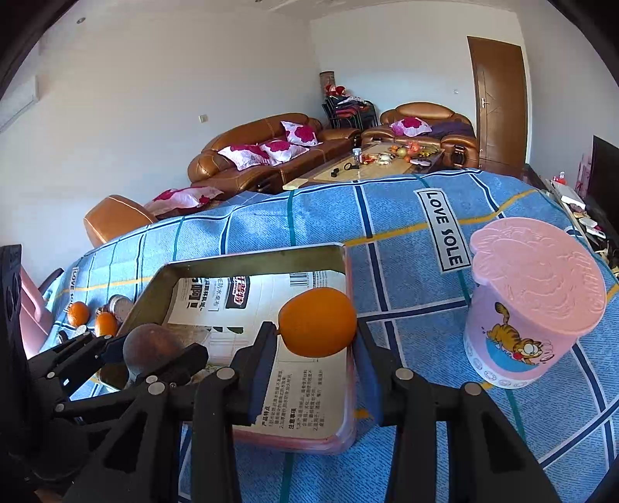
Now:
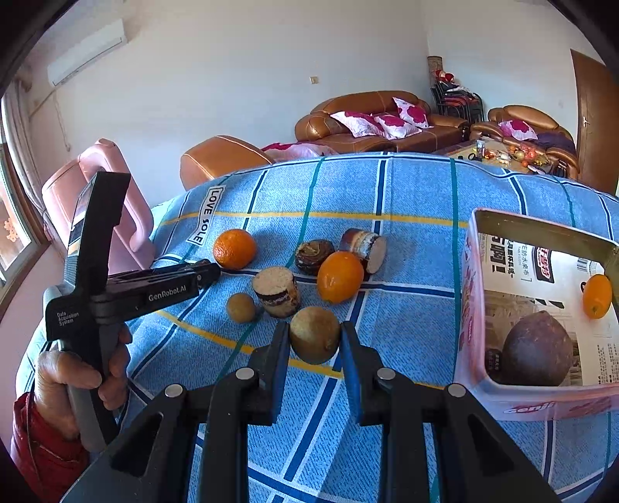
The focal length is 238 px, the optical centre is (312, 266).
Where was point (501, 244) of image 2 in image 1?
[199, 282]
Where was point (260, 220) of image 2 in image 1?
[91, 292]
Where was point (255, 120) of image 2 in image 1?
[150, 169]
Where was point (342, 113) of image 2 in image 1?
[228, 148]
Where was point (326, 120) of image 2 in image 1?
[214, 157]
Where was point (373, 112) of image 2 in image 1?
[260, 140]
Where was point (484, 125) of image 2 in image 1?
[375, 129]
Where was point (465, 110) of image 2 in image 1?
[356, 119]
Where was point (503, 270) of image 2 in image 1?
[196, 305]
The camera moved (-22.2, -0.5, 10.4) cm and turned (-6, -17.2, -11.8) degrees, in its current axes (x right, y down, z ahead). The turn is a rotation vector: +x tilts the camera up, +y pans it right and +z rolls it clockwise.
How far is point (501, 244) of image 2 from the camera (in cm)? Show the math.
Same point in image 1: (199, 282)
Lens distortion: too large to triangulate
Depth ~ 16.5 cm
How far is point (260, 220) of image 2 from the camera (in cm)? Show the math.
Same point in image 1: (91, 292)
Lens distortion: too large to triangulate
Depth ~ 27.8 cm
